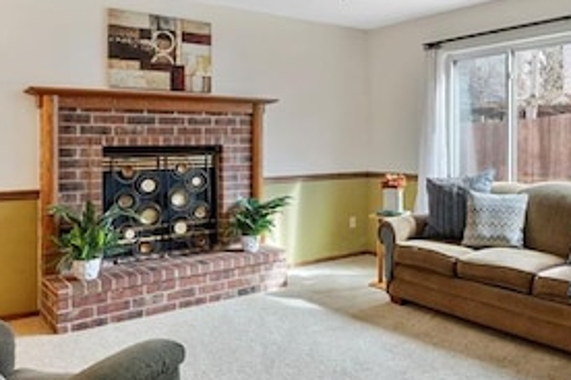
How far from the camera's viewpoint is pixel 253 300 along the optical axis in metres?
4.47

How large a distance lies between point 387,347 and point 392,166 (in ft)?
8.75

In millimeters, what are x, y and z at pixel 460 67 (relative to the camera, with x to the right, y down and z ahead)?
(1652, -1161, 4891)

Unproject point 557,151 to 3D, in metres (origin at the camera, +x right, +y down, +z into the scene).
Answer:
(2.19, -0.30, 4.09)

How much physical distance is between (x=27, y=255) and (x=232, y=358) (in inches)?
75.7

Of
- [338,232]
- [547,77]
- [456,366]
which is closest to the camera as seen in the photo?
[456,366]

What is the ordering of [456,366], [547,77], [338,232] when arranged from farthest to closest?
[338,232] > [547,77] > [456,366]

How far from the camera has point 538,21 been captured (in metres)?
3.98

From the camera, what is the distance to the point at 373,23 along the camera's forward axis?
5.49m

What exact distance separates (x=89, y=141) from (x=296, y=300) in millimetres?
1938

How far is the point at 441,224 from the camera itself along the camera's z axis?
4057mm

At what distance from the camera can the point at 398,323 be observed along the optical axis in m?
3.71

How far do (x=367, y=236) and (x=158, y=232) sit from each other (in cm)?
223

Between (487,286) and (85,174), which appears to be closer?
(487,286)

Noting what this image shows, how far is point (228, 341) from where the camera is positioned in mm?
3617

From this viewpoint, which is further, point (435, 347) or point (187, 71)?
point (187, 71)

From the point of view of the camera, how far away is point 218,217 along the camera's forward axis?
4975mm

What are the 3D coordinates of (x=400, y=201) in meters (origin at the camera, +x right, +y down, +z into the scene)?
(1.05, 0.10, 4.84)

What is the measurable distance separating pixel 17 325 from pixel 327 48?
3453mm

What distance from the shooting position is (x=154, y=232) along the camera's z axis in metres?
4.76

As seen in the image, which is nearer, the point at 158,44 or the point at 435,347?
the point at 435,347

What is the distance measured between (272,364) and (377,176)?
3042 mm

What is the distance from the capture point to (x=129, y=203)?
466 cm
